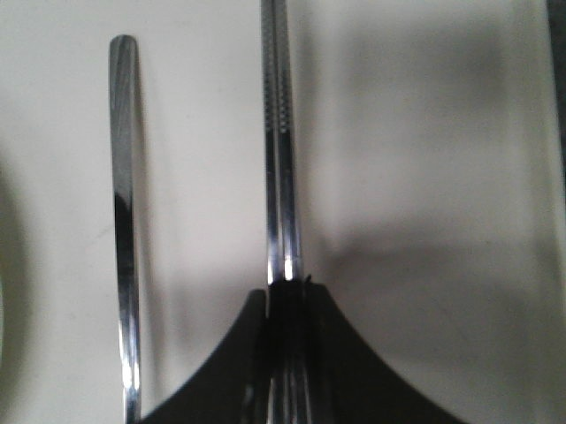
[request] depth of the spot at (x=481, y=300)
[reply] 12.6 cm
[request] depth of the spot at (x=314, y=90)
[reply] 13.8 cm
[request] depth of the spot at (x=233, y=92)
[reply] 14.4 cm
